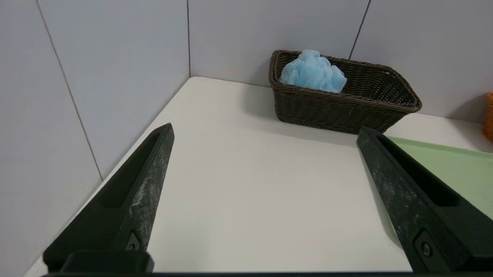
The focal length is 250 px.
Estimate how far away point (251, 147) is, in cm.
46.3
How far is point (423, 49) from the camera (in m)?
0.56
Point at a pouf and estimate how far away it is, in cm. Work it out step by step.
Position in the image: (313, 72)
Edge pixels: (286, 64), (344, 76)
Size in the image = √((344 − 286)² + (76 − 64)²) = 59 px
Real size ≈ 11.9 cm
Depth = focal length × real size / size in the image = 250 × 11.9 / 59 = 50.4 cm
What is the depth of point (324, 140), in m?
0.50
